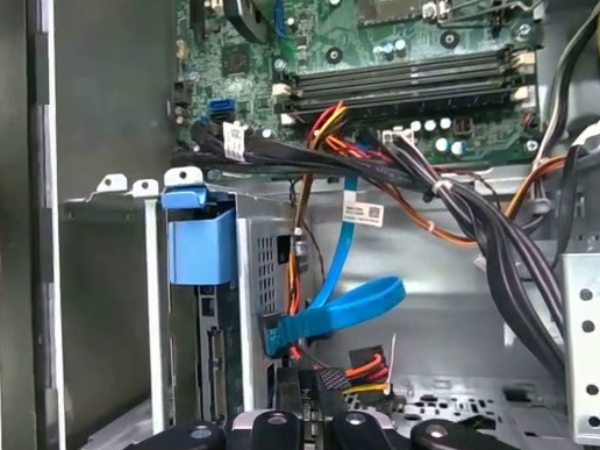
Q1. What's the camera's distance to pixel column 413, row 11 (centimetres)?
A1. 29.8 cm

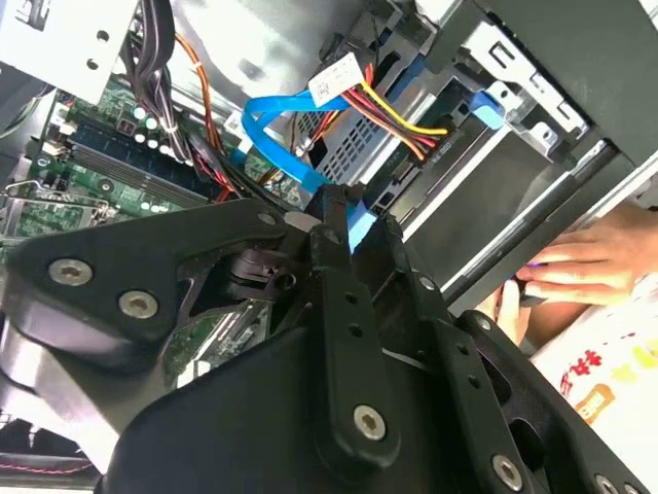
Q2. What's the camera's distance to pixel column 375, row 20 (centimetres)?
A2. 26.1 cm

